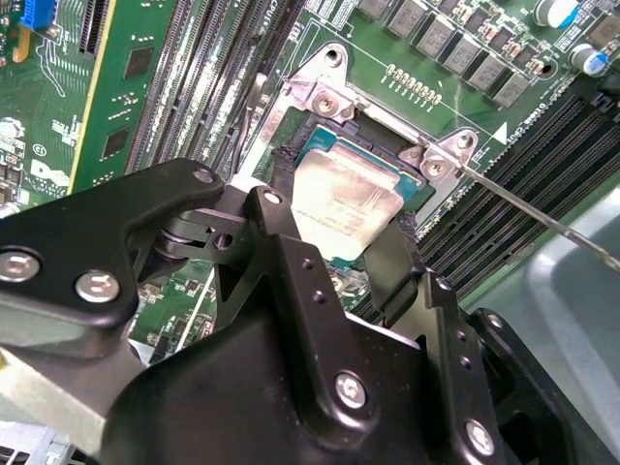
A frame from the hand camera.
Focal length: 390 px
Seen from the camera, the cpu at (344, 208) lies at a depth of 15 cm.
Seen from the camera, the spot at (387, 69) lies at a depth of 13 cm.
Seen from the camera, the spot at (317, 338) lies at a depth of 7 cm.
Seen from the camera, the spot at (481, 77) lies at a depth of 12 cm.
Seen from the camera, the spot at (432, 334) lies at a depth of 9 cm.
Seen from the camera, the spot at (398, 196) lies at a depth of 14 cm.
